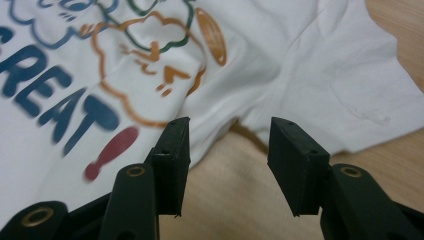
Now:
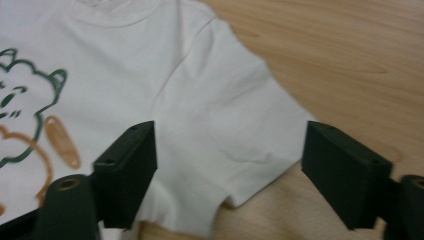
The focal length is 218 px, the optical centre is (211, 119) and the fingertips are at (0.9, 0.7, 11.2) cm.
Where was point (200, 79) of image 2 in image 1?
[330, 39]
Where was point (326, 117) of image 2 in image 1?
out of view
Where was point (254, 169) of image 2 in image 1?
[372, 127]
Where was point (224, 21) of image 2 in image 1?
out of view
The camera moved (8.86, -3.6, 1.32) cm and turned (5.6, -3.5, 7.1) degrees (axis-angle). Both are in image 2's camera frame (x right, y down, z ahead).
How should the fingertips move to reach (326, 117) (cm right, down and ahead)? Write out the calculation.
In image 1: out of view, so can't triangulate
Depth by eye ~ 14.5 cm
Right of the camera = (x - centre x) * depth / focal length = (326 - 211) * 14.5 / 218 = 7.6 cm
Down from the camera = (y - centre y) * depth / focal length = (117 - 119) * 14.5 / 218 = -0.1 cm
From the fingertips = (right, down, depth) - fingertips = (7.6, -0.1, 14.5) - (0.9, 0.7, 11.2) = (6.7, -0.8, 3.3) cm
Between the fingers? no
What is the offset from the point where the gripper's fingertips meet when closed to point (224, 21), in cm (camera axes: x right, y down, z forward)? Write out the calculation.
In image 1: out of view, so can't triangulate
Depth by eye ~ 19.3 cm
Right of the camera = (x - centre x) * depth / focal length = (224 - 211) * 19.3 / 218 = 1.2 cm
Down from the camera = (y - centre y) * depth / focal length = (21 - 119) * 19.3 / 218 = -8.7 cm
From the fingertips = (right, down, depth) - fingertips = (1.2, -8.7, 19.3) - (0.9, 0.7, 11.2) = (0.3, -9.4, 8.1) cm
Between the fingers? no
